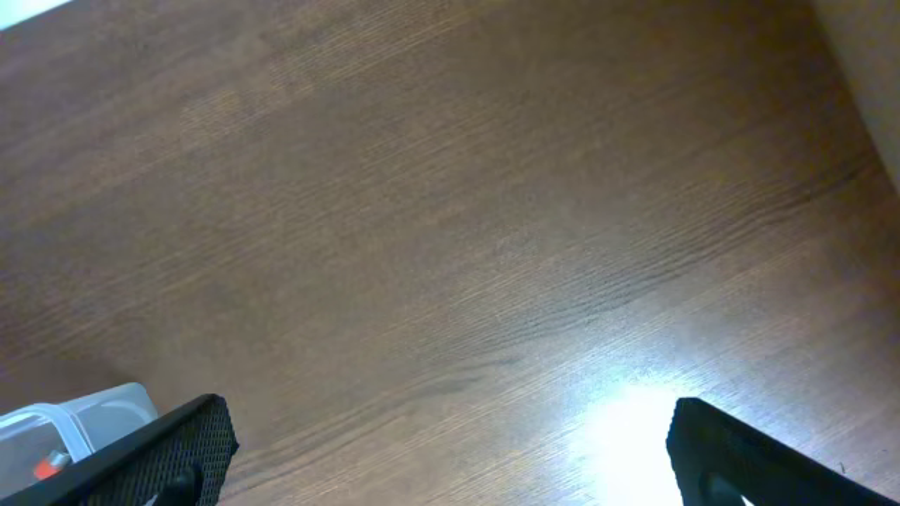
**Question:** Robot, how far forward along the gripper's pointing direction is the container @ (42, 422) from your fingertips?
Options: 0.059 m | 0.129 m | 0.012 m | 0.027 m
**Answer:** 0.129 m

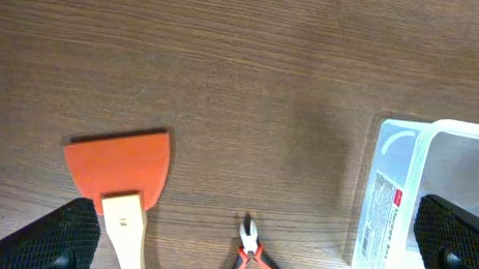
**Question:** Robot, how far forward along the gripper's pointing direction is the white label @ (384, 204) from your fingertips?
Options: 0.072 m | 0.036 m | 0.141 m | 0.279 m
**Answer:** 0.141 m

